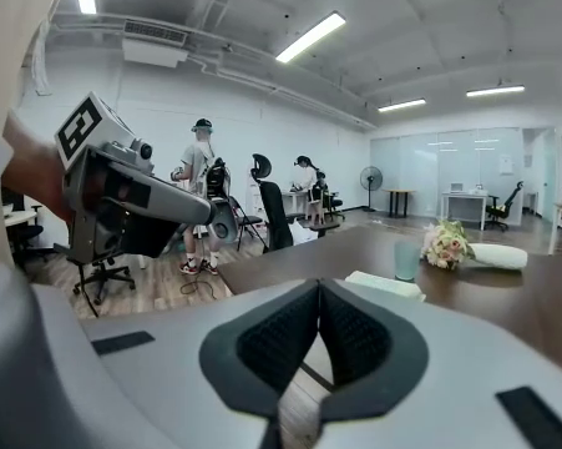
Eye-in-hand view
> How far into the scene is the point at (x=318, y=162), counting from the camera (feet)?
14.7 ft
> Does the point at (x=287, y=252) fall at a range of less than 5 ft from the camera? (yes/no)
yes
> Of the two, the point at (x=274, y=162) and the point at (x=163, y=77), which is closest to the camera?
the point at (x=163, y=77)
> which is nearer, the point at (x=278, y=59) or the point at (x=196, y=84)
the point at (x=278, y=59)
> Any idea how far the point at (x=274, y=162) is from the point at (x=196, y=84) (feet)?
7.1 ft
